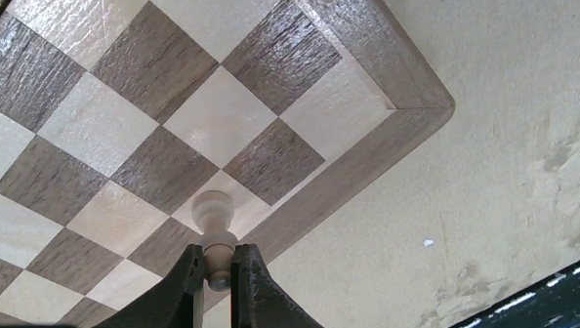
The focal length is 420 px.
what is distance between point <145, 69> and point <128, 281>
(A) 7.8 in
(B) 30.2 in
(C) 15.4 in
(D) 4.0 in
(D)
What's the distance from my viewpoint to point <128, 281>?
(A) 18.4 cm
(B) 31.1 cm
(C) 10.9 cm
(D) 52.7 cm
(A)
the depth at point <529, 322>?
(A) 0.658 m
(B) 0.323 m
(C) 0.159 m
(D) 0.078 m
(B)
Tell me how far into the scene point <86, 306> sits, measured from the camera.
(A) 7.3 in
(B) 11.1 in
(A)
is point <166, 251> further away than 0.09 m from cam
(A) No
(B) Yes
(B)
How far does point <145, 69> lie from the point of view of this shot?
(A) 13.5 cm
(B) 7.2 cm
(A)
